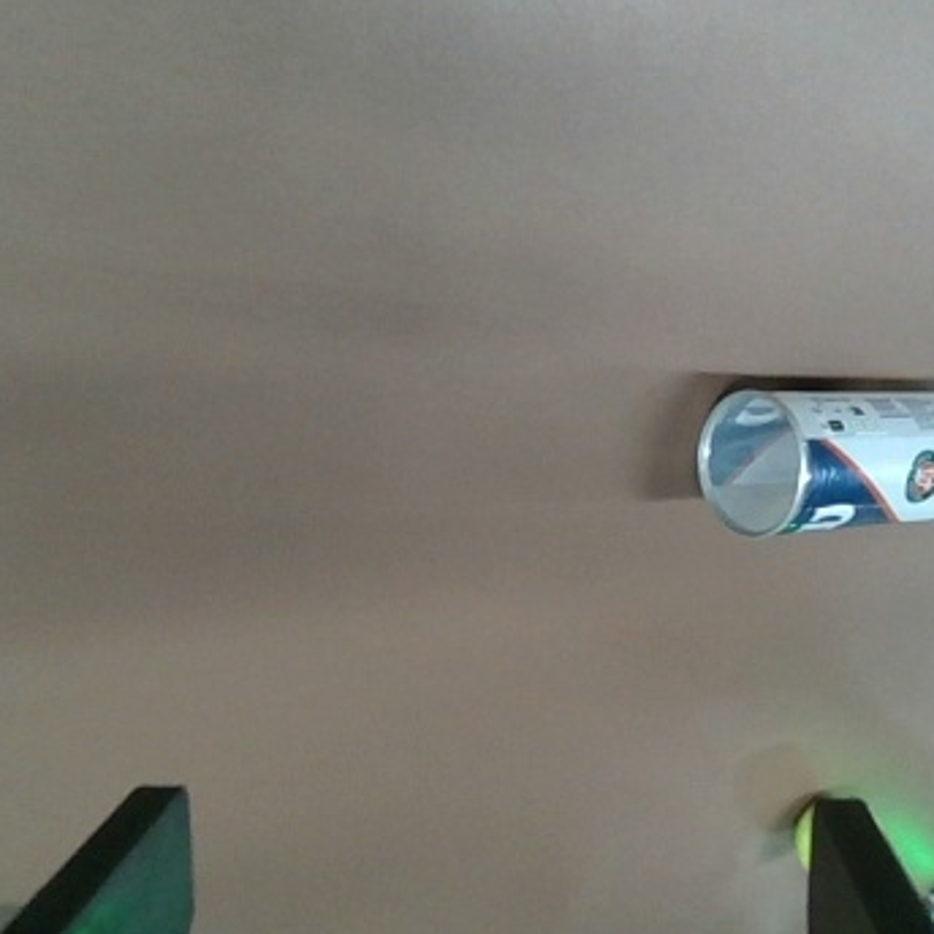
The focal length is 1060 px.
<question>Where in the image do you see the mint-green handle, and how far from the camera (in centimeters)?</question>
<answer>I can't see the mint-green handle here.</answer>
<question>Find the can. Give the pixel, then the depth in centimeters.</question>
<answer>(872, 462), 53.3 centimeters</answer>
